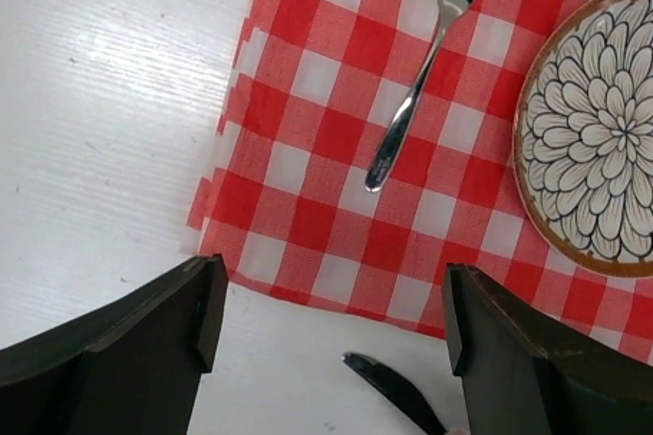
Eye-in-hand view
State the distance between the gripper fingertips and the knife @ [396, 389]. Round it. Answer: 12 inches, roughly.
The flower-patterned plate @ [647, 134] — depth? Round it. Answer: The flower-patterned plate @ [647, 134] sits about 16 inches away.
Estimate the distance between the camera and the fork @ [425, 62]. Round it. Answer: Maybe 15 inches.
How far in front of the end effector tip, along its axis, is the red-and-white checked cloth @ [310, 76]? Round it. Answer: Roughly 9 inches ahead of the tips.
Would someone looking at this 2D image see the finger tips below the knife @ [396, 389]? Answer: No.
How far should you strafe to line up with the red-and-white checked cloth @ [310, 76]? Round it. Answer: Probably 1 inch to the left.
